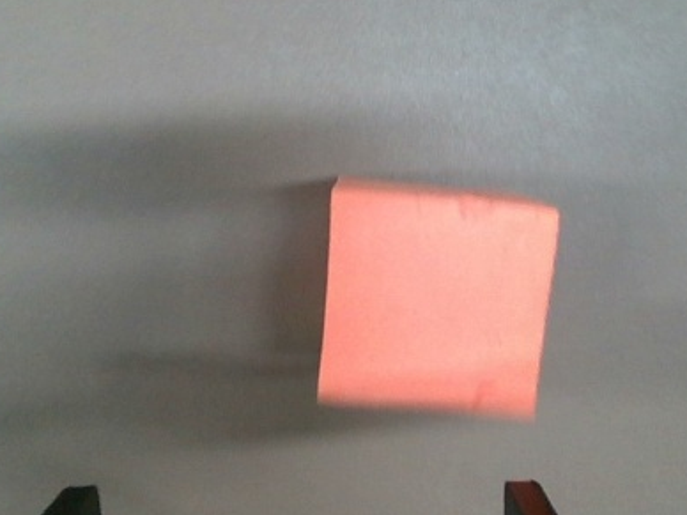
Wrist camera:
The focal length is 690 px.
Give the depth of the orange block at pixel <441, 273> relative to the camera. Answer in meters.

0.199 m.

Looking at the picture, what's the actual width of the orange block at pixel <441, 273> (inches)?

2.5 in.

